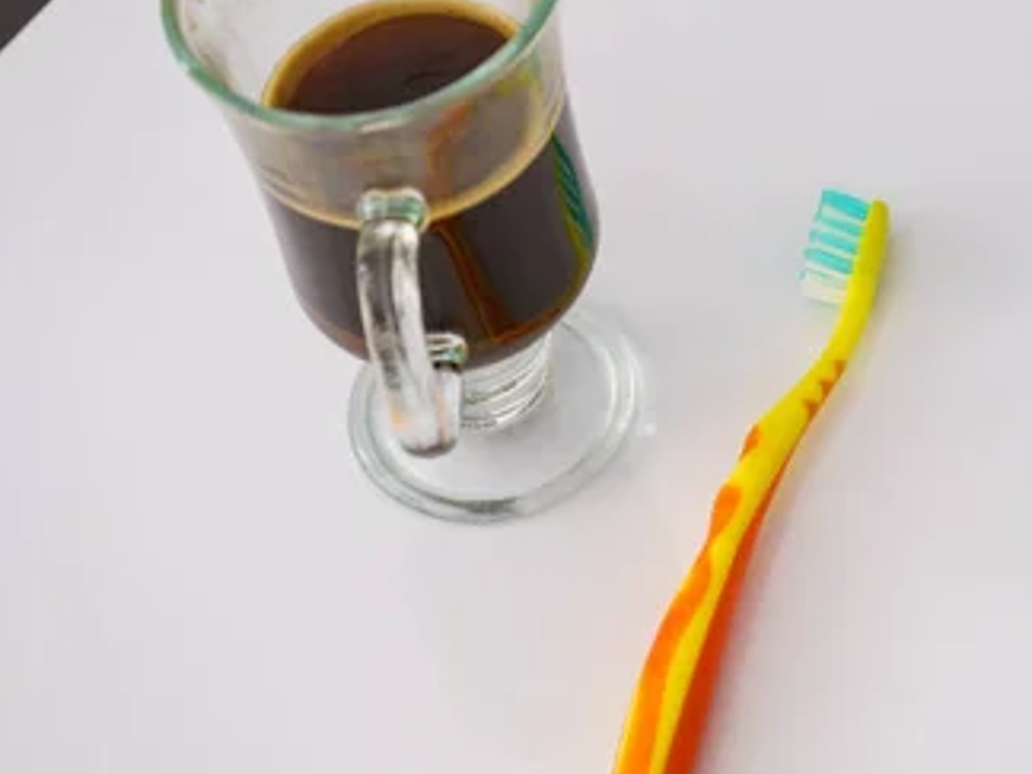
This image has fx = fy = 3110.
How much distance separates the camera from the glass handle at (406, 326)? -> 588 mm
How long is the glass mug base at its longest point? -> 62 mm
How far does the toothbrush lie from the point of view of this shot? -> 636 mm
